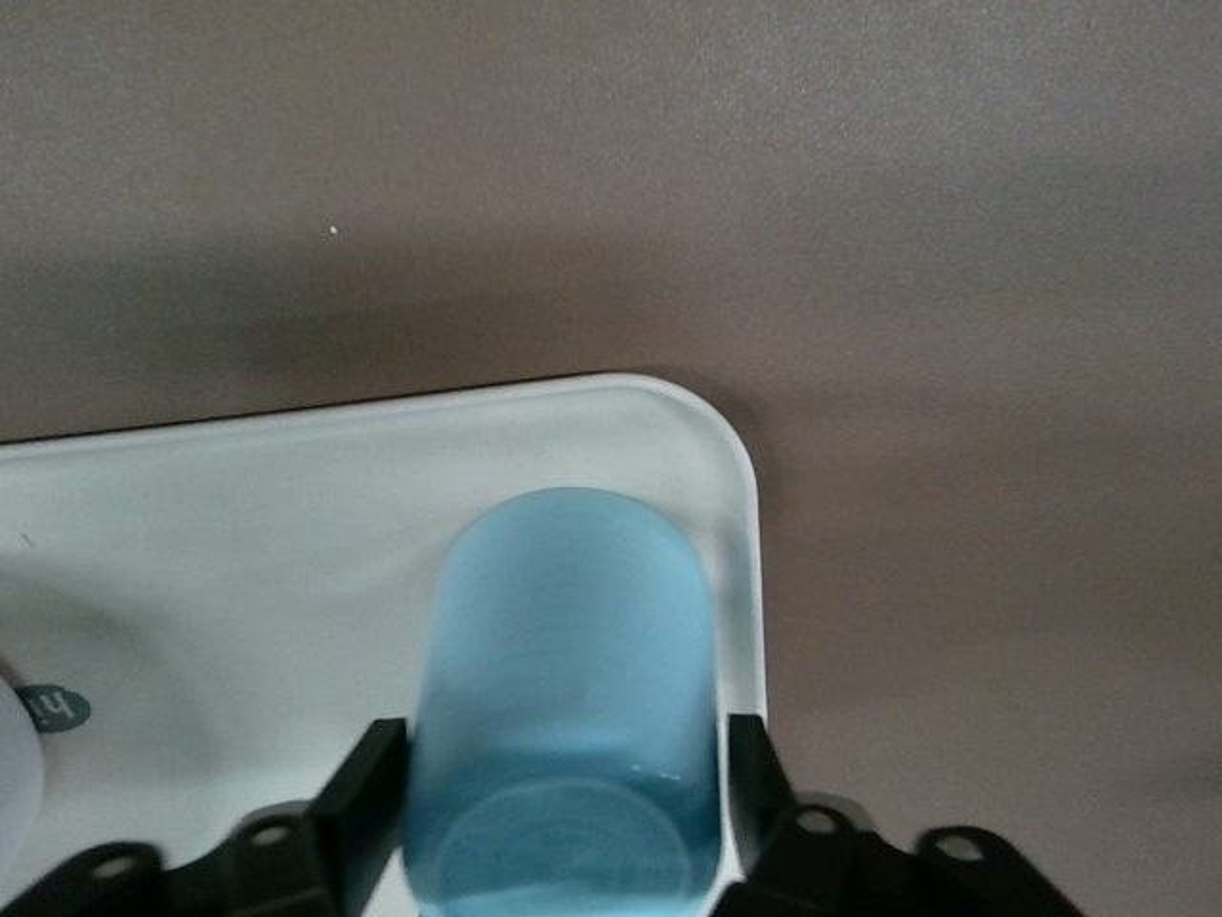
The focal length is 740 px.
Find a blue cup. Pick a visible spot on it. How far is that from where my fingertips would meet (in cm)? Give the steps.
Where the fingertips would meet: pixel (570, 746), depth ≈ 16.4 cm
Blue cup: pixel (562, 788), depth ≈ 12.2 cm
Forward = object depth − fingertip depth = 12.2 − 16.4 = -4.2 cm
Right of the fingertips ≈ 0.1 cm
Down from the fingertips ≈ -0.9 cm
Total distance = √(forward² + right² + down²) = √((-4.2)² + 0.1² + (-0.9)²) = 4.3 cm
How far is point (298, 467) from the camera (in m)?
0.18
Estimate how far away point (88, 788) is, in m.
0.21
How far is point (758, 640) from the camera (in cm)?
20.5
